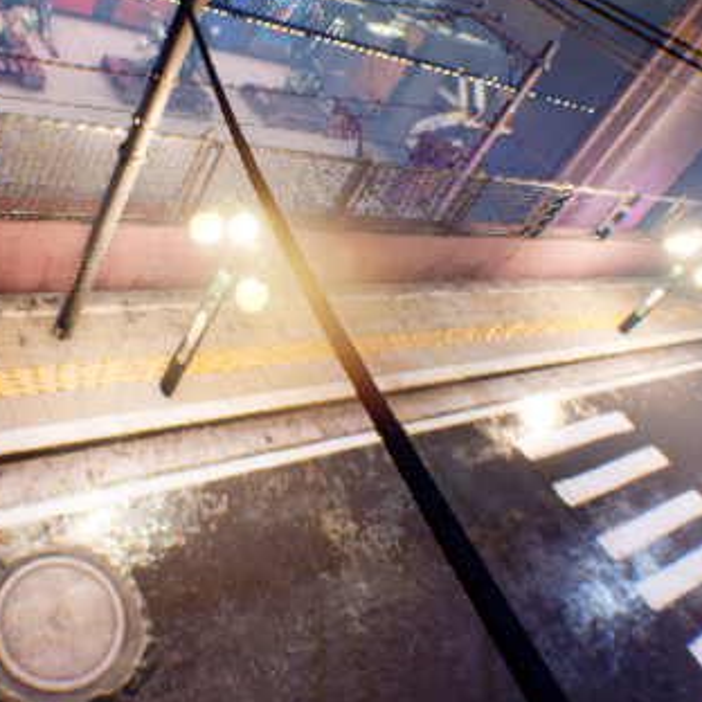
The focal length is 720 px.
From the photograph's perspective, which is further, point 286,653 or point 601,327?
point 601,327

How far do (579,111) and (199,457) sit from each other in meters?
30.8

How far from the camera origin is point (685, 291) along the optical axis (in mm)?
19397

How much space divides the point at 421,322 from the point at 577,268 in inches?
227

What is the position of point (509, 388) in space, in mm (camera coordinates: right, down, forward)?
(2391, 488, 11899)

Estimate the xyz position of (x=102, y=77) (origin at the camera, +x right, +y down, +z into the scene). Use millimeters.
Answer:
(-9548, -10505, 25483)

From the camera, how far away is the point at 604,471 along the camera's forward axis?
455 inches

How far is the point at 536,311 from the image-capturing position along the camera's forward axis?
46.0 feet

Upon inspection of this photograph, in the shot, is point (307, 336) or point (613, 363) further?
point (613, 363)

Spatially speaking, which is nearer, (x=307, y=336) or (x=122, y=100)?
(x=307, y=336)

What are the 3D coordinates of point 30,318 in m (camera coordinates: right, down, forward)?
(-3.47, -0.36, 7.38)

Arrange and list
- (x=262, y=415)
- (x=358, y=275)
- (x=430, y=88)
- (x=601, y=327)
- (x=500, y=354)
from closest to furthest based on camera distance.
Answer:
(x=262, y=415), (x=358, y=275), (x=500, y=354), (x=601, y=327), (x=430, y=88)

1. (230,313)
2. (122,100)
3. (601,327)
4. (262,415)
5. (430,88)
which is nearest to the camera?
(262,415)

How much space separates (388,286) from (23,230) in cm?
628

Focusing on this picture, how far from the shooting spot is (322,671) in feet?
22.1

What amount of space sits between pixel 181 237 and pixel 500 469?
17.3 ft

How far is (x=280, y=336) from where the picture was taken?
31.0 ft

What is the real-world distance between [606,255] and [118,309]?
37.9 feet

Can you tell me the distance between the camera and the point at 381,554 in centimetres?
806

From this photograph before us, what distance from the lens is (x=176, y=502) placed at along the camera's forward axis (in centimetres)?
709

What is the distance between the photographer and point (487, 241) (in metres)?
12.7

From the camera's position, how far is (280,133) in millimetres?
29848

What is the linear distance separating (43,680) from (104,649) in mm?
517
